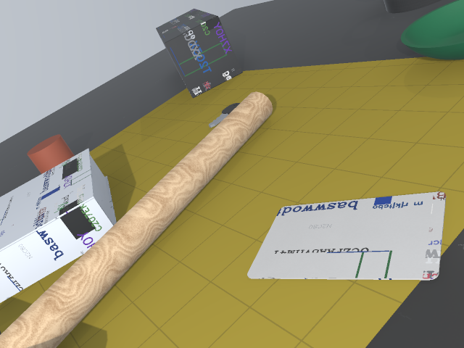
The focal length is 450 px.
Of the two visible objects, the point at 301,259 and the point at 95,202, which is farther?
the point at 95,202

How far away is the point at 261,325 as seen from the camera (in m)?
0.186

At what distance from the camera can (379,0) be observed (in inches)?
21.46

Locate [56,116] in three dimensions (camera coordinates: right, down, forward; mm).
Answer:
(-334, -110, 851)

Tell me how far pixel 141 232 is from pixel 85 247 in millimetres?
68

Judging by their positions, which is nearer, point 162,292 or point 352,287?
point 352,287

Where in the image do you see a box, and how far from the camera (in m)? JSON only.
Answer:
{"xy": [199, 51], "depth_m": 0.514}

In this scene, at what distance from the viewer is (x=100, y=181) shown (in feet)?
1.260

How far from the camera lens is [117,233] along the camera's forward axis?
0.260 meters

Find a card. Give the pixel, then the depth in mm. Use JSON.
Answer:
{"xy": [355, 240], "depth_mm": 204}

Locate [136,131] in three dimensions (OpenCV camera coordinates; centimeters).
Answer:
(-11.0, -4.9, 51.8)

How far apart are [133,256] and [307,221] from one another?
103 millimetres

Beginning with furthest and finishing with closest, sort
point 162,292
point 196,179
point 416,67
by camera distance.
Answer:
point 416,67 → point 196,179 → point 162,292

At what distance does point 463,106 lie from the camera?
0.261 meters

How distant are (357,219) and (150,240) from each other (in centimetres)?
12.4

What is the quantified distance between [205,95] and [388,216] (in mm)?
349

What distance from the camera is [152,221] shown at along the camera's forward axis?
0.892 feet

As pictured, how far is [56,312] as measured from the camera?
0.226 m

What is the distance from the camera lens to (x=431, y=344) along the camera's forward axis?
0.148 metres
